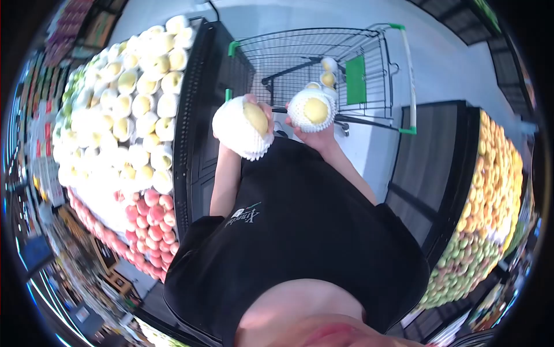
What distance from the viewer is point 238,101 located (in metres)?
0.280

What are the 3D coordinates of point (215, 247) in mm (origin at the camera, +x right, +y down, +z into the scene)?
(-89, 112, 237)

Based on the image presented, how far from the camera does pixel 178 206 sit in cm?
70.7

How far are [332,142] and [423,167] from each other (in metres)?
1.217

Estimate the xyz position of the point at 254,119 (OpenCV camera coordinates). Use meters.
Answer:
(-0.033, -0.085, 0.280)

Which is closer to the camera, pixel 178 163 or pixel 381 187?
pixel 178 163

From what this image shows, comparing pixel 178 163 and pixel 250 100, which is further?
pixel 178 163

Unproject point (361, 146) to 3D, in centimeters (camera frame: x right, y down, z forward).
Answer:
(82.2, -23.6, 153.1)

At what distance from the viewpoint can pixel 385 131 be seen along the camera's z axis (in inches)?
57.37

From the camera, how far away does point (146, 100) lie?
0.558 metres

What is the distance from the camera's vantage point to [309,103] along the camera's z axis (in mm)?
353

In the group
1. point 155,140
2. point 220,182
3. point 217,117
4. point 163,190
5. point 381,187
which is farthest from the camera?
point 381,187

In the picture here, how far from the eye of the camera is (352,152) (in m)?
1.536

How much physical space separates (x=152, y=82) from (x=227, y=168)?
0.537 meters

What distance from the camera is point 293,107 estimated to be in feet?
1.195

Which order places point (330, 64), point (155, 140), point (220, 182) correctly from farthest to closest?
point (330, 64), point (155, 140), point (220, 182)

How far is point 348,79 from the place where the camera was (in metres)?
0.853

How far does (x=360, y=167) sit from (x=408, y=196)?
56.4cm

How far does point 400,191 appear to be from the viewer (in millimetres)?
1351

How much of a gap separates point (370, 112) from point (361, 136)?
837 millimetres

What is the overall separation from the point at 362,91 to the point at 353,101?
0.302 ft

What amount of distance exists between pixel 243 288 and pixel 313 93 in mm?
380
